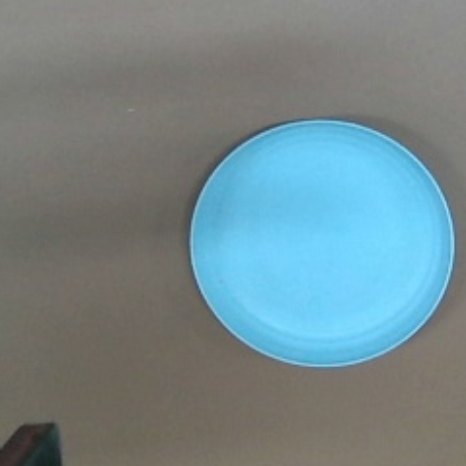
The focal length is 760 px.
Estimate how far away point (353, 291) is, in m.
0.599
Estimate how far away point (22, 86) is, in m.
0.569
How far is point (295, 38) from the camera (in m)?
0.556
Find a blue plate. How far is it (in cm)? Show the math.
Pixel: (320, 240)
Edges: (192, 243), (453, 243)
Size in the image = 453 - 192 = 261 px
Real size ≈ 20.1 cm
Depth = focal length * real size / size in the image = 760 * 20.1 / 261 = 58.5 cm
